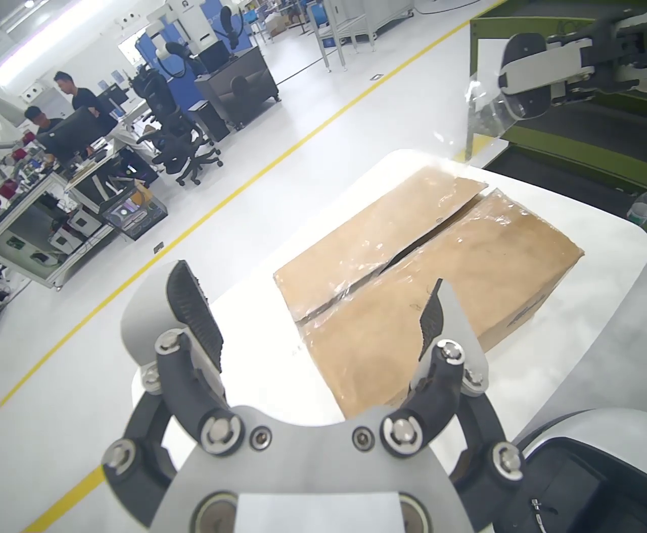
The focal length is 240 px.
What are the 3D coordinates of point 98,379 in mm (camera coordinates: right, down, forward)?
(-1485, 762, 1568)

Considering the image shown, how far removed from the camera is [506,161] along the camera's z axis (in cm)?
105.9

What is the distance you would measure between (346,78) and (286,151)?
1.55m

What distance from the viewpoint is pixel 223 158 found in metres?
2.97

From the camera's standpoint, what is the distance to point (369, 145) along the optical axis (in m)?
1.91

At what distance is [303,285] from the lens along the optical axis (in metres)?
0.34

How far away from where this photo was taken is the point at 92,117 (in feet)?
8.41

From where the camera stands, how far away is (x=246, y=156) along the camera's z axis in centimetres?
273.2

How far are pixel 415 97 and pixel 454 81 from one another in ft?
1.15

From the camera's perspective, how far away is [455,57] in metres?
2.29

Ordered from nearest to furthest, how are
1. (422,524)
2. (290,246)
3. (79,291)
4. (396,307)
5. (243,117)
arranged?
1. (422,524)
2. (396,307)
3. (290,246)
4. (79,291)
5. (243,117)

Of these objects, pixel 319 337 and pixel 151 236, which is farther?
pixel 151 236

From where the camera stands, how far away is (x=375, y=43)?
335.1 centimetres

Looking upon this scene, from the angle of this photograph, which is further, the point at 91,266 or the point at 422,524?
the point at 91,266

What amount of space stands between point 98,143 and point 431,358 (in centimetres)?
441.9

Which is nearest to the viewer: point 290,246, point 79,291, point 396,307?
point 396,307

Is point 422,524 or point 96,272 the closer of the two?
point 422,524

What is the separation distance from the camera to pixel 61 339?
6.785 feet

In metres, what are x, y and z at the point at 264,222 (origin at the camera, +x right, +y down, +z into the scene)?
(-0.381, -0.361, 1.847)

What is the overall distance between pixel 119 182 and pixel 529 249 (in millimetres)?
3712

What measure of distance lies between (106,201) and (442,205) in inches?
124.37

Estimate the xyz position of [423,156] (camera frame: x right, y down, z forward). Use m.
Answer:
(0.300, -0.311, 0.651)

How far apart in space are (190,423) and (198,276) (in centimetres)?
190.3
